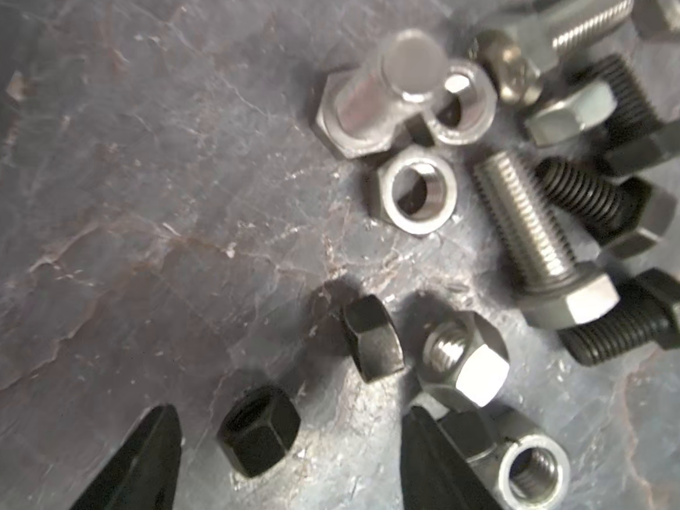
**Question:** Printing this photo line by line beginning at the top, would the black nut at (258,430) start printing earlier than the silver nut at (417,181)?
**Answer:** no

**Question:** If the robot collected items in top-down order as shown in the photo, which of the black nut at (258,430) or the silver nut at (417,181) would be collected later?
**Answer:** the black nut

**Question:** After swapping the positions of the silver screw at (568,292) and the silver nut at (417,181) in an editor, which side of the silver nut at (417,181) is the silver screw at (568,292) on, right or left?
**Answer:** left

**Question:** If the silver screw at (568,292) and the silver nut at (417,181) traded places, would the silver screw at (568,292) then be on the right or left of the silver nut at (417,181) in the photo?
**Answer:** left

